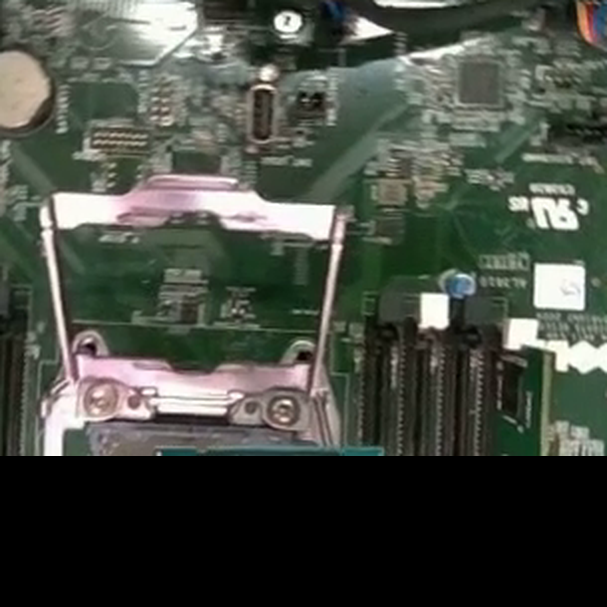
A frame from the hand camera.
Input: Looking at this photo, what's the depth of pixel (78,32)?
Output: 20.7 cm
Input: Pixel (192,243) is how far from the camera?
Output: 20.6 cm
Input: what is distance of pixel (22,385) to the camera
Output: 19.7 cm
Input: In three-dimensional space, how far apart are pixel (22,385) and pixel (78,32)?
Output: 9.4 cm
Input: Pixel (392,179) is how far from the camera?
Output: 21.0 cm
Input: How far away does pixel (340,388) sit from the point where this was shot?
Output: 20.7 cm
